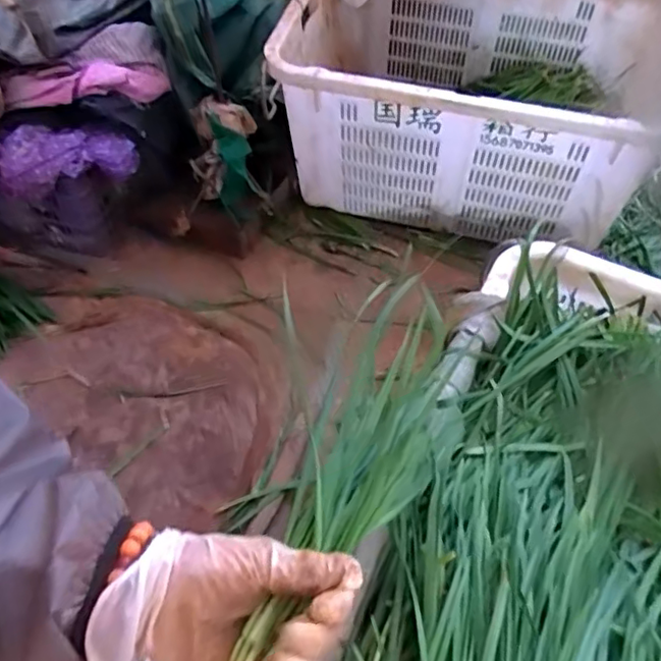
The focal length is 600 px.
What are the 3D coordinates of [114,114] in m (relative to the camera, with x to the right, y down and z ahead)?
(-0.344, -0.346, 0.944)

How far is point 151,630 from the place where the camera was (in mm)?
300

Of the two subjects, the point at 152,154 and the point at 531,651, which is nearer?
the point at 531,651

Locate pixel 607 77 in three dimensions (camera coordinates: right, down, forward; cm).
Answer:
(59.2, -54.0, 121.2)

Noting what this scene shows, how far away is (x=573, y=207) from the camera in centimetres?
99.8

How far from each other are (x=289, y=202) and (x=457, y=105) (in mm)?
444

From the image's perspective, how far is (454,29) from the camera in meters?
1.212

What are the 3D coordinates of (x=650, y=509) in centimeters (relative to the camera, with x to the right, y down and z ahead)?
(30.2, 16.8, 56.0)

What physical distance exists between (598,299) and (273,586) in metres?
0.541

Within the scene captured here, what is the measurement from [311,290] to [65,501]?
2.698 feet

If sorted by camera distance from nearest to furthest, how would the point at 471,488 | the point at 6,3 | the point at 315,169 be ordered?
1. the point at 471,488
2. the point at 6,3
3. the point at 315,169

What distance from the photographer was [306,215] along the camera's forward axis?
1199mm

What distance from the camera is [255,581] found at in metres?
0.310

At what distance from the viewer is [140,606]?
0.978 ft

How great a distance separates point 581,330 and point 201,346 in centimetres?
59.4

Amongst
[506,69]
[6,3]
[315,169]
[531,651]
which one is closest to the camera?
[531,651]

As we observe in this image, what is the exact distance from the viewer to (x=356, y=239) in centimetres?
117.1

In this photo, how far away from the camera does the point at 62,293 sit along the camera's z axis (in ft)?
3.460

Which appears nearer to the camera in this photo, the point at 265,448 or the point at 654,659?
the point at 654,659

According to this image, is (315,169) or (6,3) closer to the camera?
(6,3)

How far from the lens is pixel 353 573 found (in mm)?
316

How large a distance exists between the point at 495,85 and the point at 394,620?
3.790 ft

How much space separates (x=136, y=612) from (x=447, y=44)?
1255mm
